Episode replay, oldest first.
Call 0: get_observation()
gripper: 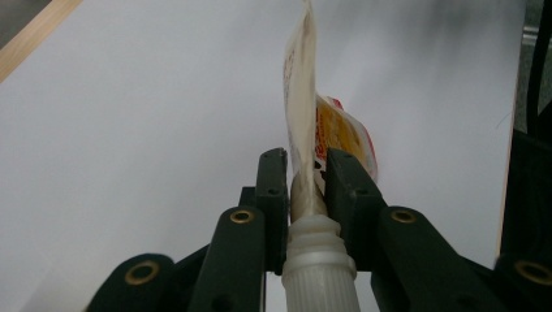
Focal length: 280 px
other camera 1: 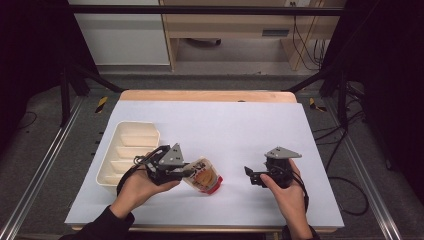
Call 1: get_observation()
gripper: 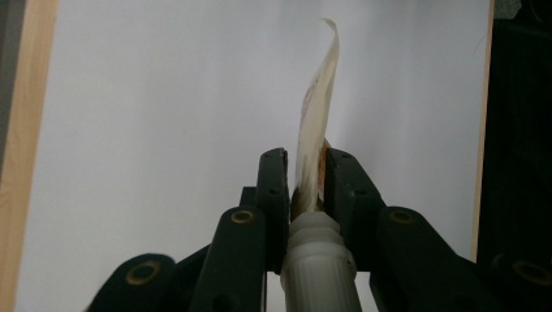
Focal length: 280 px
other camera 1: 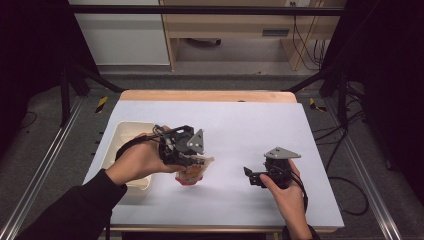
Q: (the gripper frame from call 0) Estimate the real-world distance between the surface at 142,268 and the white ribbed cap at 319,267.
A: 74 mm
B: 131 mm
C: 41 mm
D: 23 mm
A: C
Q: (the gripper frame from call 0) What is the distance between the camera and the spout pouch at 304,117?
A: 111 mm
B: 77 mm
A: A
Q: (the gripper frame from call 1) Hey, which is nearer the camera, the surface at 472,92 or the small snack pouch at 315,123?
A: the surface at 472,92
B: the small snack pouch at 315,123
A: B
